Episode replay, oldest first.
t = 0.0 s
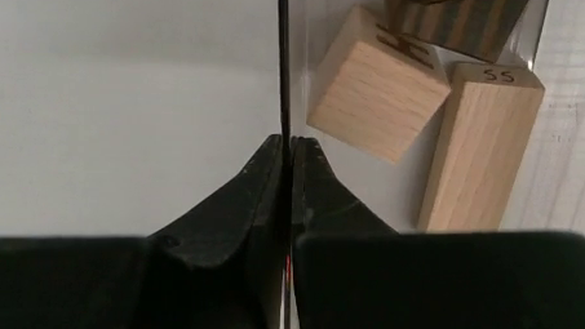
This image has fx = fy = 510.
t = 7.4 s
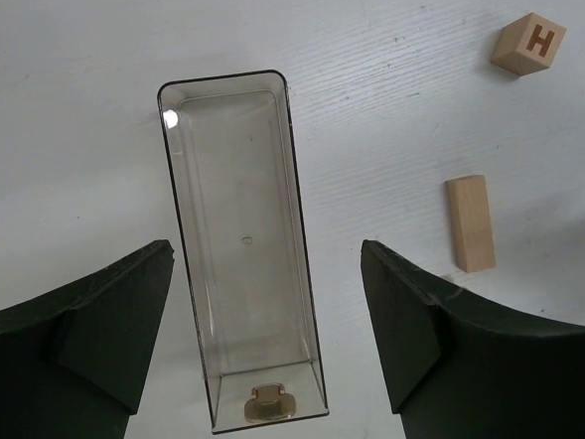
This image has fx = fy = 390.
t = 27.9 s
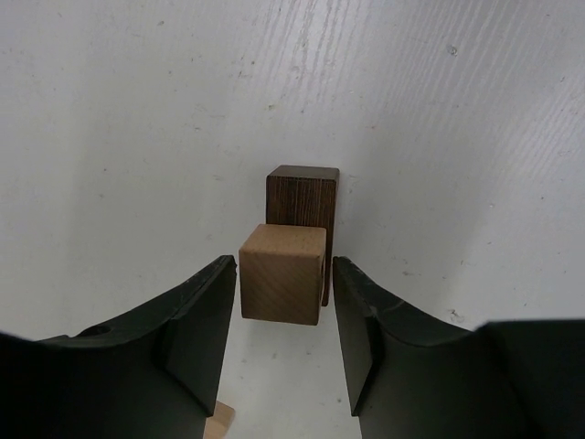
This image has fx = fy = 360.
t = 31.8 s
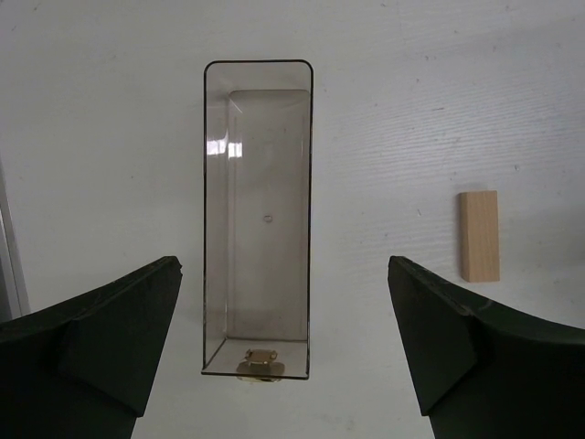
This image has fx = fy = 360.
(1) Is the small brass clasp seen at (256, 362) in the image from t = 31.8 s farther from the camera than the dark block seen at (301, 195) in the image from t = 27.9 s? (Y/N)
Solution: Y
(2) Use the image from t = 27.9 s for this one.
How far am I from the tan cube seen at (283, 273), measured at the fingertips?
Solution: approx. 22 mm
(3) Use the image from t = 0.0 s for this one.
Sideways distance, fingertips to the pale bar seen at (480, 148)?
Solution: 61 mm right
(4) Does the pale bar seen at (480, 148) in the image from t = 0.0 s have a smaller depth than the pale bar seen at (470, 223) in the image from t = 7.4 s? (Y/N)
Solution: Y
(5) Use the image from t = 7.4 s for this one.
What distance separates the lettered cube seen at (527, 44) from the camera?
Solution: approx. 274 mm
